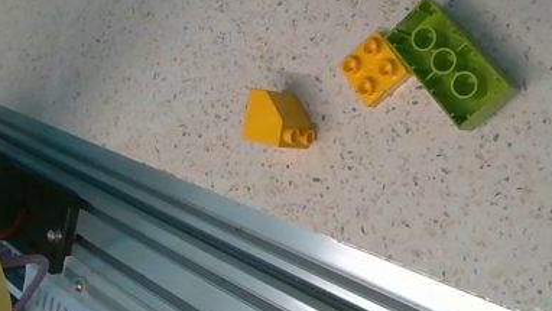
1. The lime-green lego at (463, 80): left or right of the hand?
Right.
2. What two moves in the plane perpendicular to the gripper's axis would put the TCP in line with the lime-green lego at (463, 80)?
Right 8.9 centimeters and down 5.4 centimeters.
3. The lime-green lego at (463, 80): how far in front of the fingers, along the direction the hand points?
18.0 centimeters.
